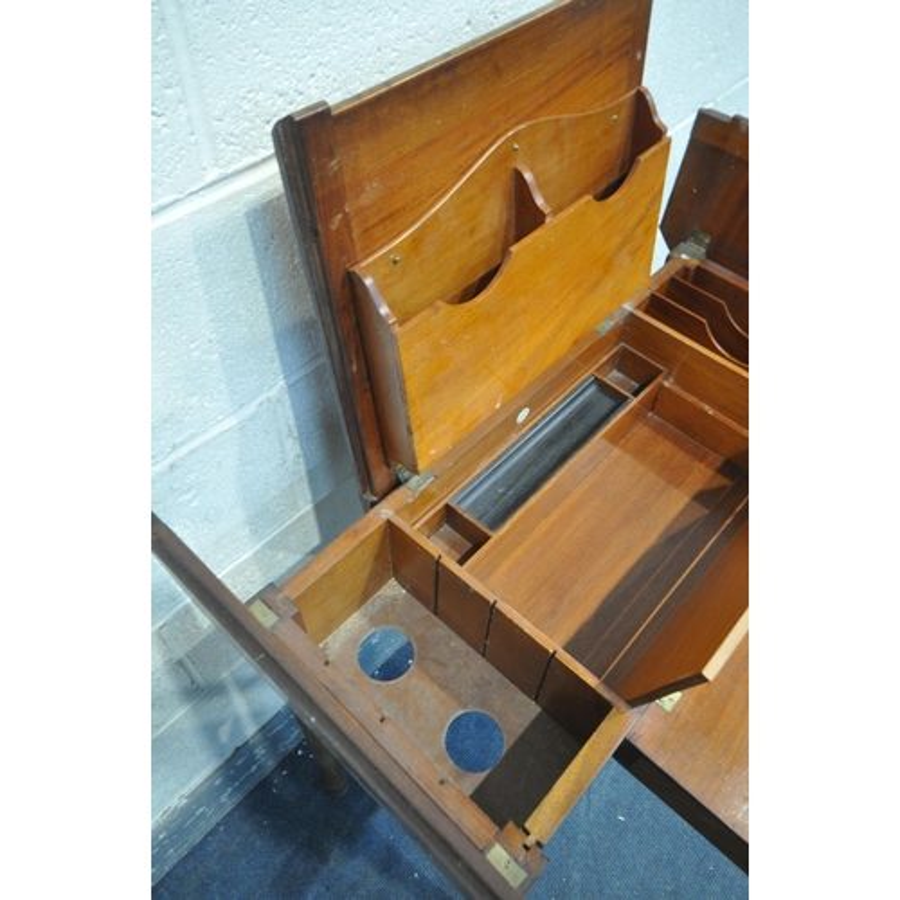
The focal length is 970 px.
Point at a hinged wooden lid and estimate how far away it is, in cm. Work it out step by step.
Location: (713, 191)
Opposite edges: (713, 260), (717, 112)
Apparent size = √((717 − 713)² + (260 − 112)²) = 148 px
Real size ≈ 16.9 cm
Distance from the camera = focal length × real size ÷ apparent size = 970 × 16.9 ÷ 148 = 110.8 cm
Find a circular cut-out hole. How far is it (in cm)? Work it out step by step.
Location: (474, 740)
Opposite edges: (463, 713), (485, 771)
Apparent size = √((485 − 463)² + (771 − 713)²) = 62 px
Real size ≈ 5.7 cm
Distance from the camera = focal length × real size ÷ apparent size = 970 × 5.7 ÷ 62 = 89.2 cm
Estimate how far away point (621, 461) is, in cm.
105.4
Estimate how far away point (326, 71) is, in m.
0.724
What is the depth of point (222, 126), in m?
0.694
